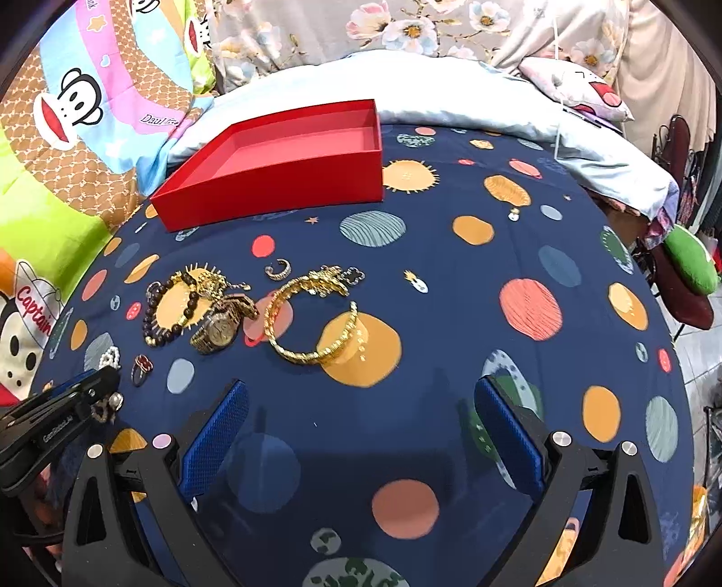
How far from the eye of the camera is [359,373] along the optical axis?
146 mm

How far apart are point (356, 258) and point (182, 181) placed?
254 millimetres

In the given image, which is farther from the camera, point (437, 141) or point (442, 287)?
point (437, 141)

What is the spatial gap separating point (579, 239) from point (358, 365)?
0.760ft

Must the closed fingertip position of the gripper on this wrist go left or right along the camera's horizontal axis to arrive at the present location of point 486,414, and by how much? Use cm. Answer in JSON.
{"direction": "right", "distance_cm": 5.0}

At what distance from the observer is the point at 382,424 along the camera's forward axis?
5.04 inches

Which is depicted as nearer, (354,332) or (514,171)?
(354,332)

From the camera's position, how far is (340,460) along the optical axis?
4.67 inches

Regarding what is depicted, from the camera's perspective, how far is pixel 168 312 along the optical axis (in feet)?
0.609

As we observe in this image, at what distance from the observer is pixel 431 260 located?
19.0cm

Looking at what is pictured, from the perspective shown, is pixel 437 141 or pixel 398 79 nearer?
pixel 437 141

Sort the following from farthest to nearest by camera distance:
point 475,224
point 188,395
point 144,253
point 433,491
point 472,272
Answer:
1. point 144,253
2. point 475,224
3. point 472,272
4. point 188,395
5. point 433,491

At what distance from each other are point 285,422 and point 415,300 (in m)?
0.104

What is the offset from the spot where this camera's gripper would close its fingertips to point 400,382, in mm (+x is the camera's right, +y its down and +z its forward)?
(19, 4, 12)

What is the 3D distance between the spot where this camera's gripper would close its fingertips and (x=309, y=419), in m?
0.036

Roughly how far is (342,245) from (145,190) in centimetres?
44.3

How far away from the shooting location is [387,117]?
366mm

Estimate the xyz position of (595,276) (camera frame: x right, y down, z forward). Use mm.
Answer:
(193, -23, 172)

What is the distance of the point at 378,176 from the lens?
0.214 meters

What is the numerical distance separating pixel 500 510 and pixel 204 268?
0.263 m

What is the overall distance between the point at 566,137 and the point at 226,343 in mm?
581

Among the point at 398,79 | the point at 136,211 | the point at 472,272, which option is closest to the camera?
the point at 472,272

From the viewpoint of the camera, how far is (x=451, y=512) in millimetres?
98

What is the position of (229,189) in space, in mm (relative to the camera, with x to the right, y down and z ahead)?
(-120, -103, 217)

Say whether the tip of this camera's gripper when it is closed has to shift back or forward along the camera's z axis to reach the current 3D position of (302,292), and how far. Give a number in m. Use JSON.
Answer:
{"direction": "forward", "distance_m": 0.054}

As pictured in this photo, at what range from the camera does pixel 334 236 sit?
210mm

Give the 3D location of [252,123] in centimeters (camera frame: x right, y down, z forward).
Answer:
(-17.9, -29.3, 36.0)
